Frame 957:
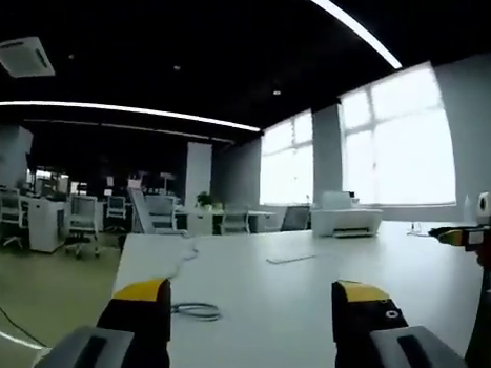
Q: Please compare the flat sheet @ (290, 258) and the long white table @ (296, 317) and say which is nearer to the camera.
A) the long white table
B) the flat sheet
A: A
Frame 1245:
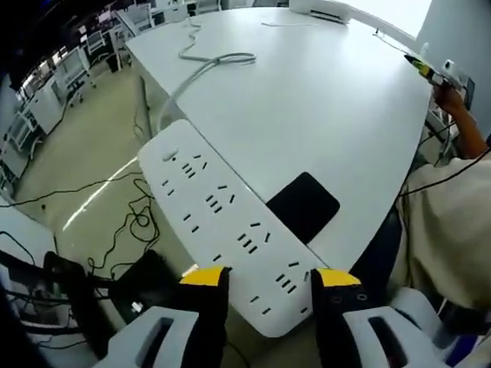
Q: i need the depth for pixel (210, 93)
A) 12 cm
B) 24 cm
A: B
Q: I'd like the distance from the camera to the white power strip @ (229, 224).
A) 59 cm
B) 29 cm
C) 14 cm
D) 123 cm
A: C
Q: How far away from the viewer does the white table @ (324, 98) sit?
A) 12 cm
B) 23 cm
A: B
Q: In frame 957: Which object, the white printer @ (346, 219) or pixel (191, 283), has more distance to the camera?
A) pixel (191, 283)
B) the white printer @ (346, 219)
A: B
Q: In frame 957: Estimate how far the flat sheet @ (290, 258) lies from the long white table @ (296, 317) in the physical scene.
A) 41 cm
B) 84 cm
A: A
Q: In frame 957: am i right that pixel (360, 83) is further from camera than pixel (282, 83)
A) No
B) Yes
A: A
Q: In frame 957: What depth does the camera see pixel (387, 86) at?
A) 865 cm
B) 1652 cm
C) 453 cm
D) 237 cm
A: D
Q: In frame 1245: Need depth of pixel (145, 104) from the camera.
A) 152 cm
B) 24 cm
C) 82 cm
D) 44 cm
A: C
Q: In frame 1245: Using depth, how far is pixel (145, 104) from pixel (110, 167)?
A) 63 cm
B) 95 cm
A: A
